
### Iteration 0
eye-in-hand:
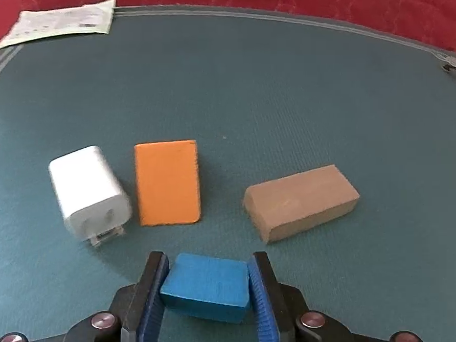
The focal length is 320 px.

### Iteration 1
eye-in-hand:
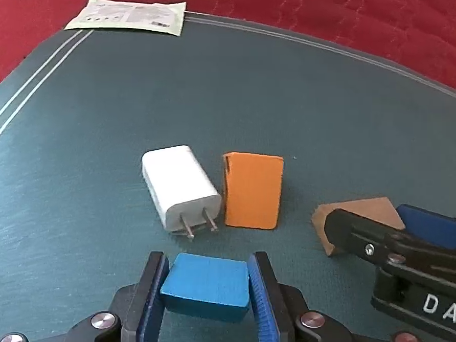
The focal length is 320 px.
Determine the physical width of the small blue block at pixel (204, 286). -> Around 28 mm.
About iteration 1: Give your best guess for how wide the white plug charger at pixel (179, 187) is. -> Around 30 mm.
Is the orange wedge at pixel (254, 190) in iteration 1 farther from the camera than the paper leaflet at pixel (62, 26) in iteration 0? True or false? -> False.
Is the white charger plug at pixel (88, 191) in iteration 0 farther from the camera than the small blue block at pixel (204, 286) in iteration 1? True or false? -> True.
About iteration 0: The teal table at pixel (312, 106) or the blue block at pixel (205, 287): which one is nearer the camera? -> The blue block.
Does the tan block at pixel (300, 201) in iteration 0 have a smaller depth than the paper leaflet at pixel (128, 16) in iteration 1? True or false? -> True.
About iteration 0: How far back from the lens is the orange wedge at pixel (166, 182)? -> Around 153 mm.
